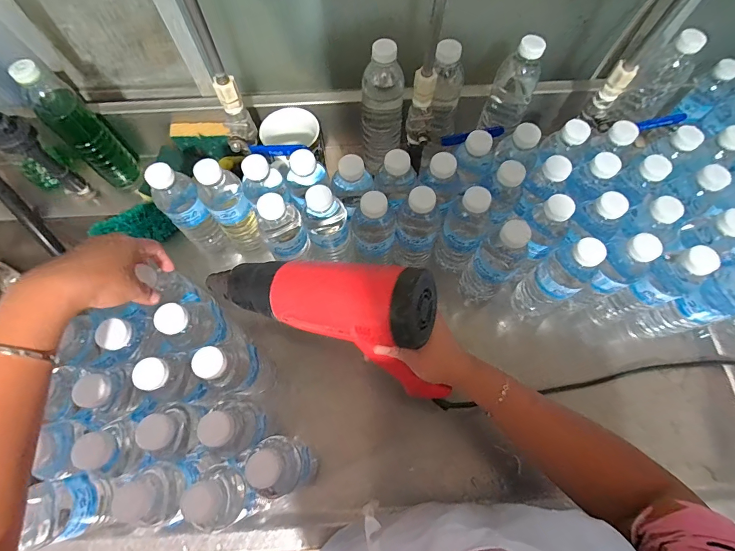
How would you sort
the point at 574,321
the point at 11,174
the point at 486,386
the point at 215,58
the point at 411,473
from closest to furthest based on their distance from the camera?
the point at 486,386 → the point at 215,58 → the point at 411,473 → the point at 574,321 → the point at 11,174

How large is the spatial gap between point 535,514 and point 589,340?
0.313m

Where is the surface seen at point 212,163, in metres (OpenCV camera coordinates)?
(-0.189, -0.137, 0.459)

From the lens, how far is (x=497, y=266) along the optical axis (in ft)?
1.506

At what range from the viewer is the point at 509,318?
0.565 metres

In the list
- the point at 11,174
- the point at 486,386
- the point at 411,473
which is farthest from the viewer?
the point at 11,174

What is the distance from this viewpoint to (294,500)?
1.572 ft

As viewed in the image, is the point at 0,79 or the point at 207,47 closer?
the point at 207,47

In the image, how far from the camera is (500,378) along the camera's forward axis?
390 mm

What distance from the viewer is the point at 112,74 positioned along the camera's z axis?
0.664 meters

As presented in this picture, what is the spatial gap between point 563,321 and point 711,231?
0.665 feet

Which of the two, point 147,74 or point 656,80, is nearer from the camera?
point 656,80

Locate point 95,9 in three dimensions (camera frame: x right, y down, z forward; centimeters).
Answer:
(-40.9, -40.0, 56.7)

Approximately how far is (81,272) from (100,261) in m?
0.021

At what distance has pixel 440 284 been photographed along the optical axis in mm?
575

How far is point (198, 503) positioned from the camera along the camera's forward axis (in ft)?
1.074

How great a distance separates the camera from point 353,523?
0.461m

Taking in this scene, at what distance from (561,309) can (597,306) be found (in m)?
0.048

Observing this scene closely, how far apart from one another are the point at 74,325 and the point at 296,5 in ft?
1.692

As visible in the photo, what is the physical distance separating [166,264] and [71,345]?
5.01 inches

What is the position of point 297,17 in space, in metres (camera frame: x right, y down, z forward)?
(-0.105, -0.386, 0.564)

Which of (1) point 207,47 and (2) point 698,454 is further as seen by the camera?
(2) point 698,454

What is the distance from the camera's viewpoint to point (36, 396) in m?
0.265
